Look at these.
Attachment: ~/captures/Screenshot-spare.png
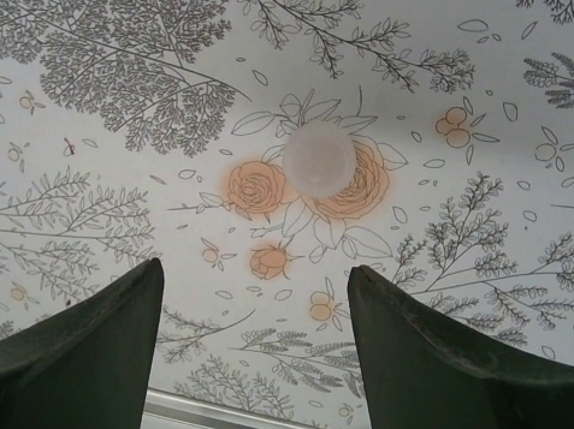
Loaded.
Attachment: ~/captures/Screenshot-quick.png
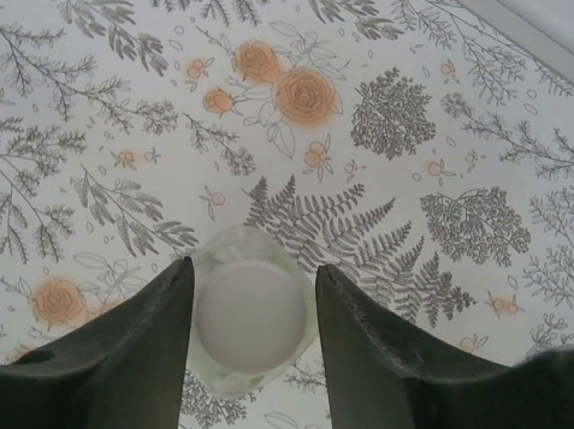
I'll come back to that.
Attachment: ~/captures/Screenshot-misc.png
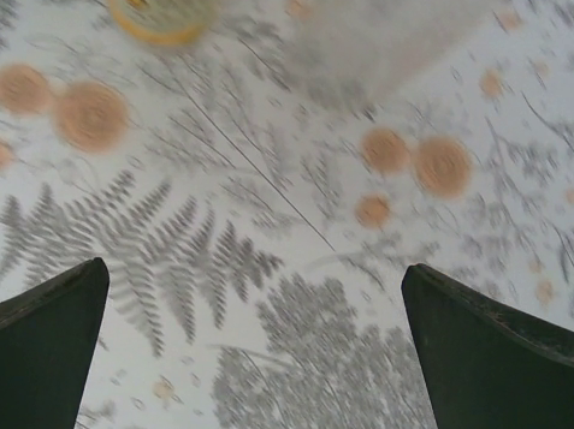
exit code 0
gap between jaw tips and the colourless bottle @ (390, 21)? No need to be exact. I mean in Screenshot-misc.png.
225mm
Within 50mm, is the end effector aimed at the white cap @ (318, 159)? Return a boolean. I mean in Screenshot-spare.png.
true
